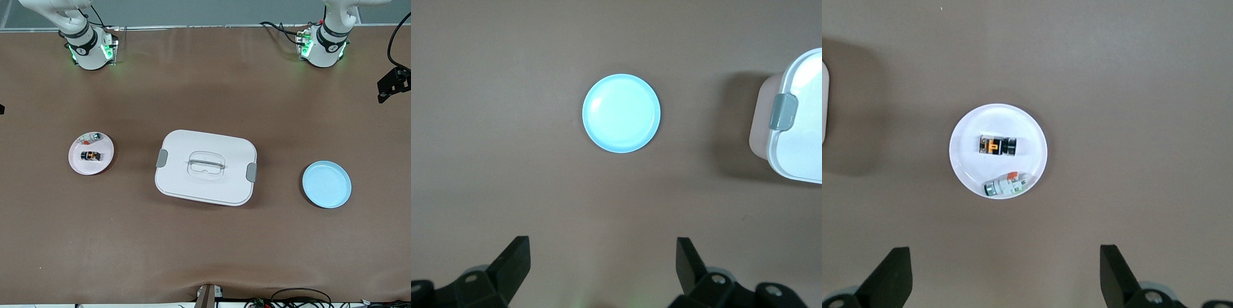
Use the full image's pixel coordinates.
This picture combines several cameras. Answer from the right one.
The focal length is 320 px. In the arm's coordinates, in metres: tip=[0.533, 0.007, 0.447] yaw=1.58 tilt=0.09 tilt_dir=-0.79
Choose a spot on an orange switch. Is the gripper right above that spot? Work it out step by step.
Orange switch: pixel (997, 145)
Spot straight below the gripper: (1032, 125)
Offset right in the picture ≈ -0.064 m
Offset up in the picture ≈ -0.035 m
Picture right, in the arm's axes = (cos(yaw), sin(yaw)) = (cos(1.58), sin(1.58)) = (-0.009, 1.000)
Picture up, in the arm's axes = (-sin(yaw), cos(yaw)) = (-1.000, -0.009)
Move = offset right × picture right + offset up × picture up = -0.064 × (-0.009, 1.000) + (-0.035) × (-1.000, -0.009) = (0.036, -0.064) m
New position = tip + move = (0.533, 0.007) + (0.036, -0.064) = (0.569, -0.057) m
Length of the move = √(0.036² + (-0.064)²) = 0.073 m
Lined up (within 0.02 m)? 0.073 ≥ 0.02, so no
